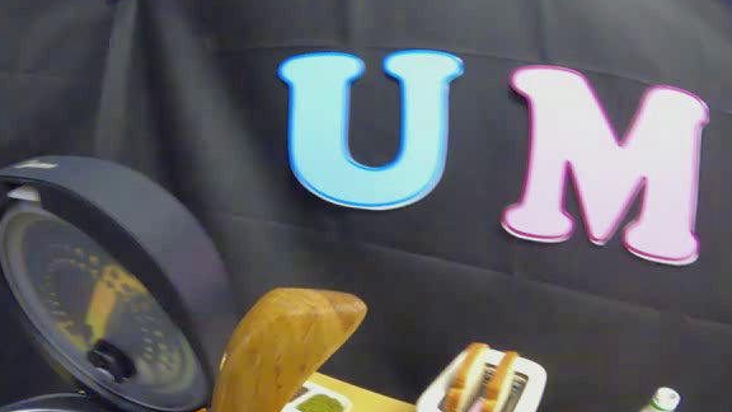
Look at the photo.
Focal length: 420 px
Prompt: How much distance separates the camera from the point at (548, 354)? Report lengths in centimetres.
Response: About 61.2 cm.

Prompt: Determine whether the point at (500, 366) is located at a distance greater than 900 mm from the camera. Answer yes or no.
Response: No.

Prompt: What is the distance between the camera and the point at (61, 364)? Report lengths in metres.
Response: About 0.234 m.

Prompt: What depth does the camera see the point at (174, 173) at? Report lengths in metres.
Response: About 0.733 m.

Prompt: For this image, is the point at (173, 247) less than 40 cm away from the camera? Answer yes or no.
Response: Yes.

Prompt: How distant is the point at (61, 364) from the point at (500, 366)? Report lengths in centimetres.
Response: About 41.9 cm.

